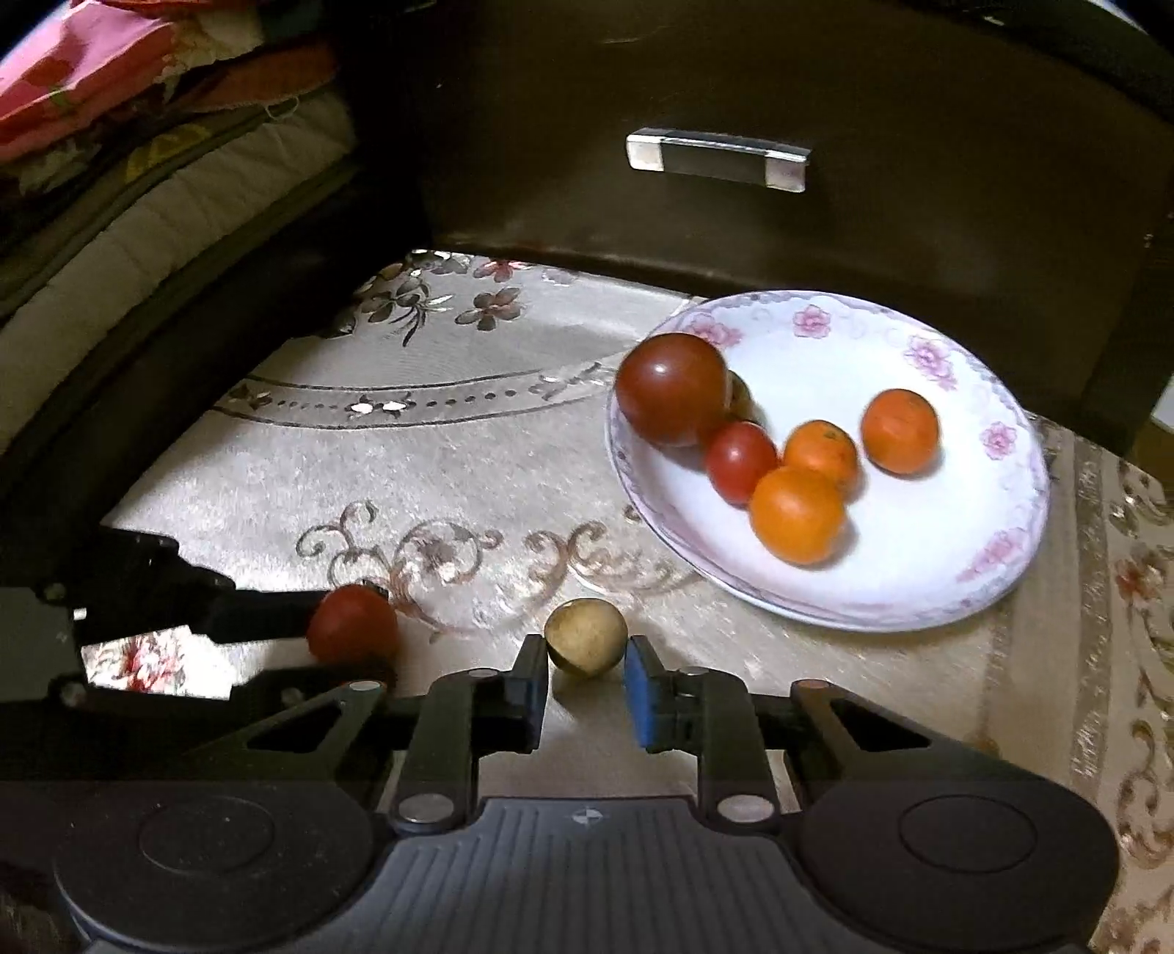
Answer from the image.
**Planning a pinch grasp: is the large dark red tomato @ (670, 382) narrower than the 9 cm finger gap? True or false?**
True.

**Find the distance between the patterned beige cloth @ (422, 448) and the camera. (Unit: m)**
0.245 m.

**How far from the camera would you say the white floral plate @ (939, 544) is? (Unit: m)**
0.174 m.

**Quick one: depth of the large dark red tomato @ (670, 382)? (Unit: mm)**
182 mm.

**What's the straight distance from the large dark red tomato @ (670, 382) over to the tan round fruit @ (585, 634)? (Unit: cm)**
9.4 cm.

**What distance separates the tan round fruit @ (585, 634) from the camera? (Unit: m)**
0.134 m.

